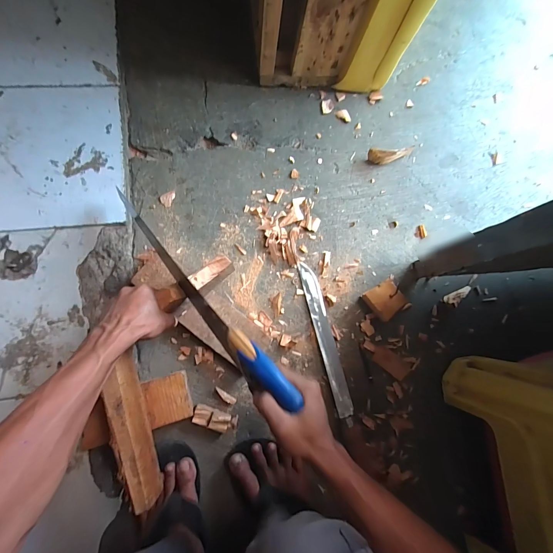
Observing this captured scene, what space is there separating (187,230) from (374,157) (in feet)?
1.369

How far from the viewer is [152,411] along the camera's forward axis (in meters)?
0.522

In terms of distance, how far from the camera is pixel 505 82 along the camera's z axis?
2.352 feet

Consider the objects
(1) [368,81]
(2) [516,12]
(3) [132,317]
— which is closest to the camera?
(3) [132,317]

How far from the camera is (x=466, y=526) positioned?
549 mm

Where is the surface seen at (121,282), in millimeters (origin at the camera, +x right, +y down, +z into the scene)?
(-294, 11, 579)

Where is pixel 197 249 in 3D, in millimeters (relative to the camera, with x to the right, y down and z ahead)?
(-156, -54, 605)

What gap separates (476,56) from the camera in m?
0.732

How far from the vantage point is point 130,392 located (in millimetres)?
478

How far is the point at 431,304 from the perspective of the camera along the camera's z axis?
0.628m

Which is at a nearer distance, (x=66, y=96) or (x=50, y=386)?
(x=50, y=386)

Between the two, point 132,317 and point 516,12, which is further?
point 516,12

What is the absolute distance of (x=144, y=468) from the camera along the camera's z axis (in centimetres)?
44.4

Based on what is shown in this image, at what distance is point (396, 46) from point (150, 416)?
80.8cm

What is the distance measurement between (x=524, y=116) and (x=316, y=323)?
0.683 m

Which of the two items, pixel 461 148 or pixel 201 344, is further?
pixel 461 148

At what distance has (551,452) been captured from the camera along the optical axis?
416 mm

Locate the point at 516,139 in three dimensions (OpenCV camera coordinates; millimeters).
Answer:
(544, -310, 692)

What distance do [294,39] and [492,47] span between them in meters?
0.531

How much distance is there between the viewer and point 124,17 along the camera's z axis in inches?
25.24

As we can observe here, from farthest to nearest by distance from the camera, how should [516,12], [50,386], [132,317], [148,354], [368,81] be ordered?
[516,12], [368,81], [148,354], [132,317], [50,386]

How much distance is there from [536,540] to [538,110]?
84.2 cm

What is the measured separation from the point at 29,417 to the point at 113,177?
45.3 cm
